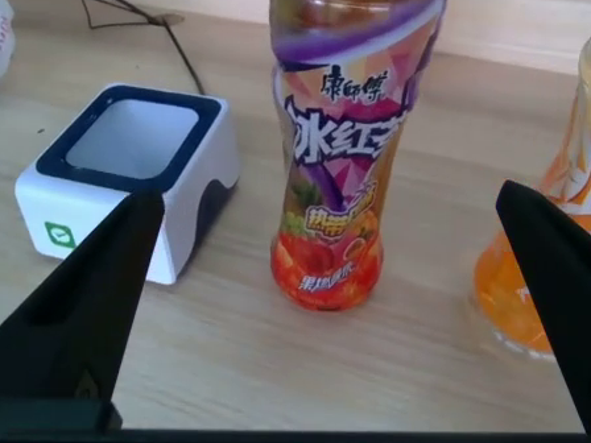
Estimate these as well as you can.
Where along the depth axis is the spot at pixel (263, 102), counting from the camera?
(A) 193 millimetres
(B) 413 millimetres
(B)
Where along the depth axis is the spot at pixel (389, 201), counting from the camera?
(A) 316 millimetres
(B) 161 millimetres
(A)
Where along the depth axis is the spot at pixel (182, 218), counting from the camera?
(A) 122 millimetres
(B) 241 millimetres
(B)
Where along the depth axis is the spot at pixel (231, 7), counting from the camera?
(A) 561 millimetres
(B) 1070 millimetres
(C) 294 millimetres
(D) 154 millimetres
(A)
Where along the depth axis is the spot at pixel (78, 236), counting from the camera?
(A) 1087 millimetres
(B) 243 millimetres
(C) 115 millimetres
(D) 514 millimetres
(B)
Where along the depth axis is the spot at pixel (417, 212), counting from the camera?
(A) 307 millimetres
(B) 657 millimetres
(A)
